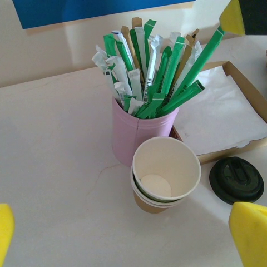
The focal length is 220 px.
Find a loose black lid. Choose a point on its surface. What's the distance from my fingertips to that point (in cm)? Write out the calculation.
Where the fingertips would meet: at (121, 214), depth ≈ 9.4 cm
Loose black lid: at (237, 179), depth ≈ 37.9 cm
Ahead = object depth - fingertip depth = 37.9 - 9.4 = 28.5 cm
Right of the fingertips ≈ 20.7 cm
Down from the fingertips ≈ 4.6 cm
Straight-line distance = sqrt(ahead^2 + right^2 + down^2) = sqrt(28.5^2 + 20.7^2 + 4.6^2) = 35.5 cm
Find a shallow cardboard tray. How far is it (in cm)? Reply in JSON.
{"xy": [242, 145], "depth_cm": 39.6}
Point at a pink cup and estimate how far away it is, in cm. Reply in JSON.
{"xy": [142, 136], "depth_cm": 32.8}
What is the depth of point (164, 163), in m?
0.34
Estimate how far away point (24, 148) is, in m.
0.44
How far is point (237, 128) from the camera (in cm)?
44.9
